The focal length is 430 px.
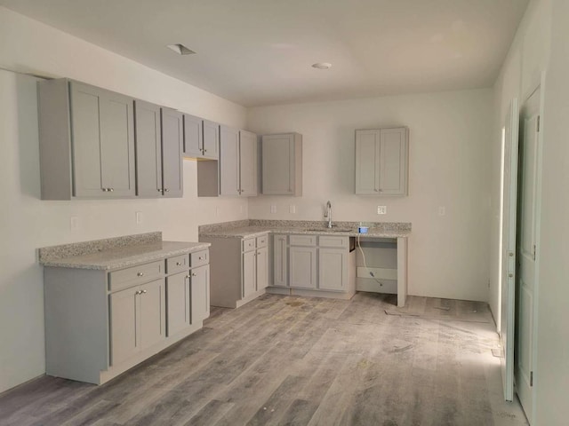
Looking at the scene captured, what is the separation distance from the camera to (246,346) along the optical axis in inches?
154

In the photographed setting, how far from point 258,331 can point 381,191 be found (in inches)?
98.1

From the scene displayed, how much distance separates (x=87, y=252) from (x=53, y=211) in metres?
0.45

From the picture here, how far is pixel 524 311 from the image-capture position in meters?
2.81

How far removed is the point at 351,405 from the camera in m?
2.85

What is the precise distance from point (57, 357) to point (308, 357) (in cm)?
197

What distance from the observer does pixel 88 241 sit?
143 inches

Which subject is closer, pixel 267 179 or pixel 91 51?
pixel 91 51

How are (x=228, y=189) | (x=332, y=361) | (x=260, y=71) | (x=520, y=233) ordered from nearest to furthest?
(x=520, y=233)
(x=332, y=361)
(x=260, y=71)
(x=228, y=189)

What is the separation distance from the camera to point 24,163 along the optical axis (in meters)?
3.13

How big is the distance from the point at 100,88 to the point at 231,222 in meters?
3.01

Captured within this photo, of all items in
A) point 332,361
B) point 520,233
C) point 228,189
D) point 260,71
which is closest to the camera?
point 520,233

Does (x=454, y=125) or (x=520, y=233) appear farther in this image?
(x=454, y=125)

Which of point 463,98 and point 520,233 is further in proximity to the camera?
point 463,98

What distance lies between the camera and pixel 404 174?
18.1ft

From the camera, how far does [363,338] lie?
4.12m

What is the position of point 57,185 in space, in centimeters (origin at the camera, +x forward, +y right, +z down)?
(315, -166, -20)

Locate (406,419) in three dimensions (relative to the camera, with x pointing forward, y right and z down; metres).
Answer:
(2.66, 0.76, 1.28)

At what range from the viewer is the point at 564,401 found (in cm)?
182

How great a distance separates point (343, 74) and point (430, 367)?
3.05 meters

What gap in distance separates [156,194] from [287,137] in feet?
8.32

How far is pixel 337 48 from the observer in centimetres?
378

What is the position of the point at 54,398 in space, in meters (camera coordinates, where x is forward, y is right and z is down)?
(2.95, -1.57, 1.27)
